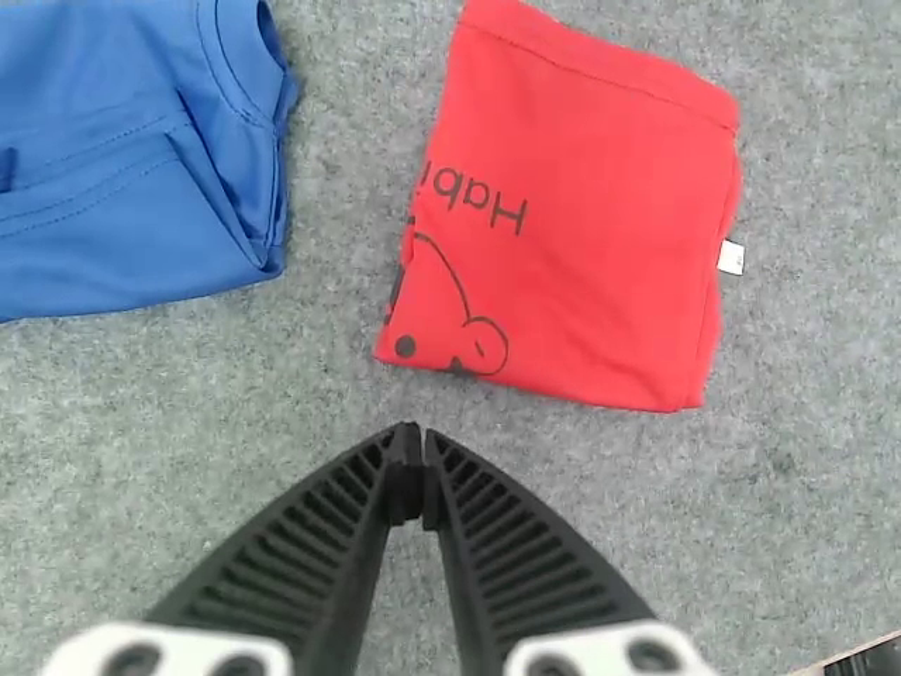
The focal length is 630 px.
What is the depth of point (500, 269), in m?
0.29
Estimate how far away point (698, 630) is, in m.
0.31
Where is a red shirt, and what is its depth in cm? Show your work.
Position in the image: (572, 210)
Opposite edges: (535, 391), (620, 46)
Span in pixels = √((620 − 535)² + (391 − 46)²) = 355 px
Real span ≈ 16.2 cm
Depth = focal length × real span ÷ span in pixels = 630 × 16.2 ÷ 355 = 28.7 cm
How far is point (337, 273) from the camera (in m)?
0.29
